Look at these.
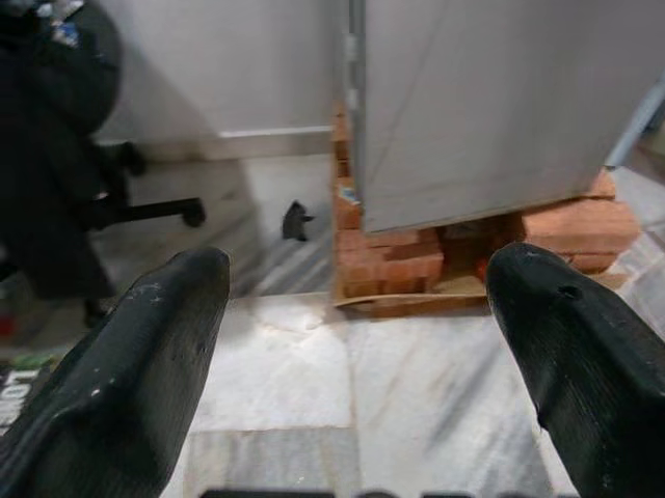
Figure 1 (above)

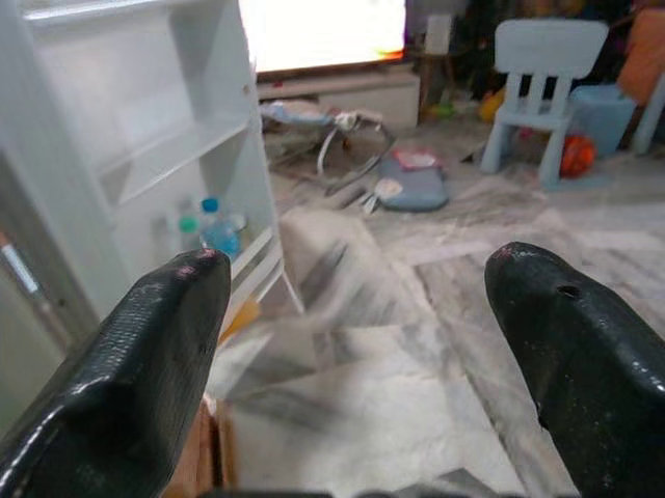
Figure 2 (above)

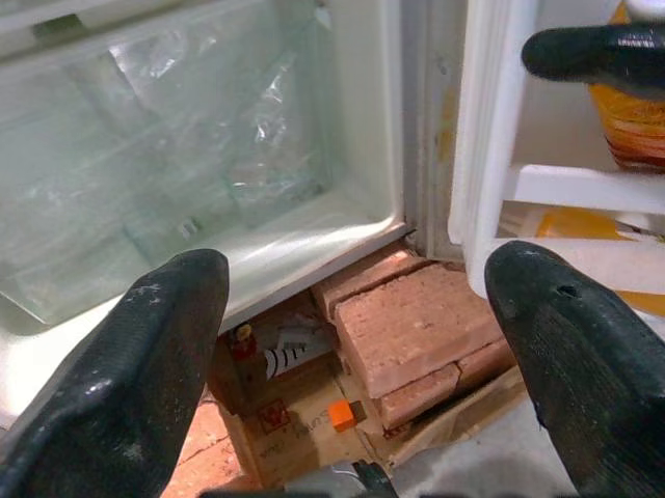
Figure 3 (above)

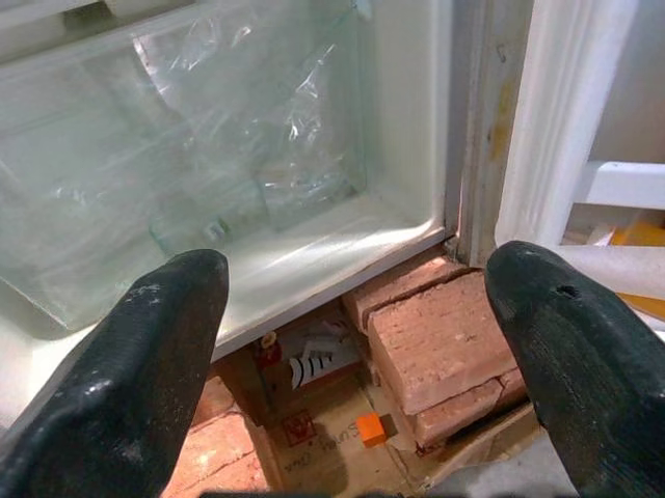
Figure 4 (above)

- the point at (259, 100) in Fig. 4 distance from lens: 13.9 inches
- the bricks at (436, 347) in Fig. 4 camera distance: 15.5 inches
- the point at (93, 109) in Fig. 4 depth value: 11.7 inches
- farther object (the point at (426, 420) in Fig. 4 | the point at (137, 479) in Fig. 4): The point at (426, 420) in Fig. 4
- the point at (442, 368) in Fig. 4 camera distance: 15.0 inches
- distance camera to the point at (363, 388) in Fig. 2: 39.5 inches
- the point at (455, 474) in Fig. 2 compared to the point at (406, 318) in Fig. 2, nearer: The point at (455, 474) in Fig. 2
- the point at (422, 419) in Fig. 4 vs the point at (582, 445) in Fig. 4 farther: The point at (422, 419) in Fig. 4
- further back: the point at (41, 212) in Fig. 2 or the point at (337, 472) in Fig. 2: The point at (337, 472) in Fig. 2
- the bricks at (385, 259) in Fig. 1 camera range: 33.2 inches
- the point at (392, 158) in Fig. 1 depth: 24.9 inches
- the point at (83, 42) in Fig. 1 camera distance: 26.7 inches
